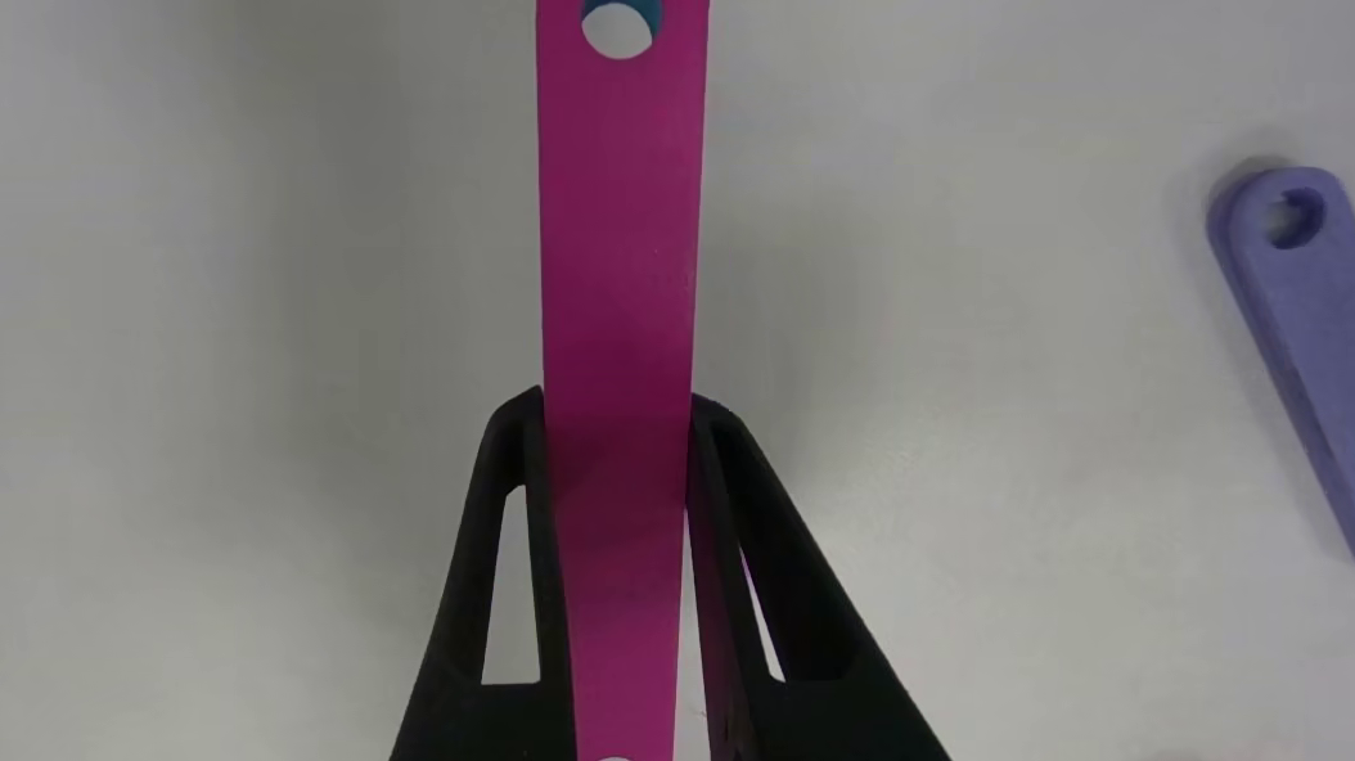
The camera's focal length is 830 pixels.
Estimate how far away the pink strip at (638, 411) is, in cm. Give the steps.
Real size ≈ 2.0 cm
Edges: (544, 411), (690, 411)
Apparent size = 690 − 544 = 146 px
Distance = focal length × real size / apparent size = 830 × 2.0 / 146 = 11.4 cm
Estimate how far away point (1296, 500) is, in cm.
15.9
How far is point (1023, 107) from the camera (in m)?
0.146
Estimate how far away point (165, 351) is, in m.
0.170
